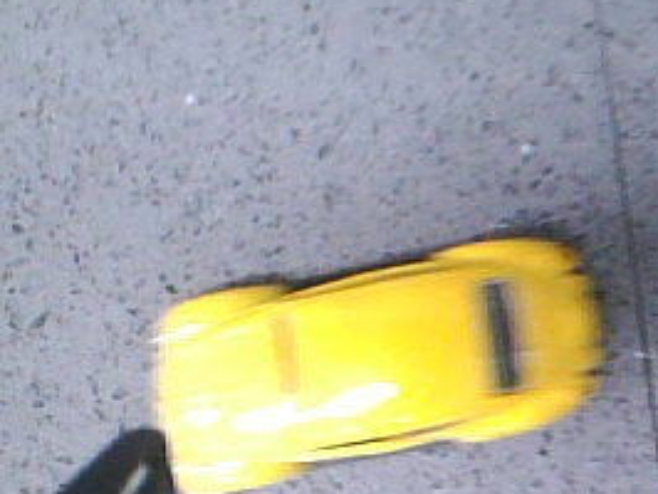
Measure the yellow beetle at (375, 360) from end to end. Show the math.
Physical size: about 10.6 cm
Endpoints: (160, 404), (596, 317)
Apparent size = sqrt((596 - 160)^2 + (404 - 317)^2) = 445 px
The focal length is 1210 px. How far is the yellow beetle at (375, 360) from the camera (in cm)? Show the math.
Depth = focal length * physical size / apparent size = 1210 * 10.6 / 445 = 28.8 cm
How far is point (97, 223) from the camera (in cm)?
32.2
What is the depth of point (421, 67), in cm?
32.2
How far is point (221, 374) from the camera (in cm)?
28.5
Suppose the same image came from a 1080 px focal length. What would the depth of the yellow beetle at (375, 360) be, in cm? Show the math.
Depth = focal length * physical size / apparent size = 1080 * 10.6 / 445 = 25.7 cm
